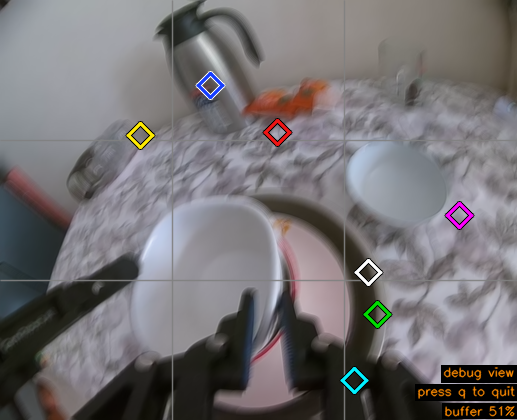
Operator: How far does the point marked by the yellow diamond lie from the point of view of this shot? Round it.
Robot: 60 centimeters.
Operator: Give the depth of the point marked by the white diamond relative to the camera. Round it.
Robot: 16 centimeters.
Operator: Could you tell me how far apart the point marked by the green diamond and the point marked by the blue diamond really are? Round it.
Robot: 41 centimeters.
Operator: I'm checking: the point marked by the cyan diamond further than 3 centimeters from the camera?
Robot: Yep.
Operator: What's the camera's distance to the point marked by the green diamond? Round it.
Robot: 14 centimeters.
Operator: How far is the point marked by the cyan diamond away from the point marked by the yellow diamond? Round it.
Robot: 72 centimeters.
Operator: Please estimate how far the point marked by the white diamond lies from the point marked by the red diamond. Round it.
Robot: 30 centimeters.
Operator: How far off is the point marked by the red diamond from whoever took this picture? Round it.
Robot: 39 centimeters.
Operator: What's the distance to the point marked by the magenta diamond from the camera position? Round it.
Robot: 20 centimeters.
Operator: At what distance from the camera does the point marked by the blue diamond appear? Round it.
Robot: 36 centimeters.
